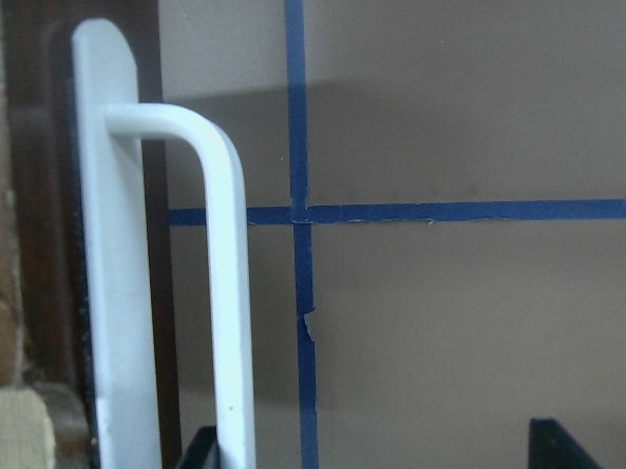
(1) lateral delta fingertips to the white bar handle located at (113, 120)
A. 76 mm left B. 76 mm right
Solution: A
